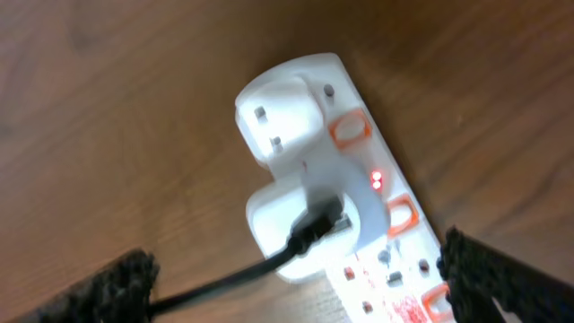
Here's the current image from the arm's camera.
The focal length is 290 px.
Estimate the left/right move needed to align the gripper with the socket at (360, 170).
A) left 1.4 inches B) right 1.4 inches
B)
In the direction the gripper is pointing, how far off is the socket at (360, 170)?
A) 0.6 inches B) 1.9 inches C) 1.0 inches
B)
How far is the white plug at (279, 117) in front of your fingers, counting only the direction they point?
A) 3.3 inches B) 4.9 inches C) 7.1 inches D) 2.3 inches
A)
Aligning with the white plug at (279, 117). Lateral correction? Vertical correction?
A) left 0.1 inches, down 1.0 inches B) left 0.1 inches, up 1.0 inches
B)
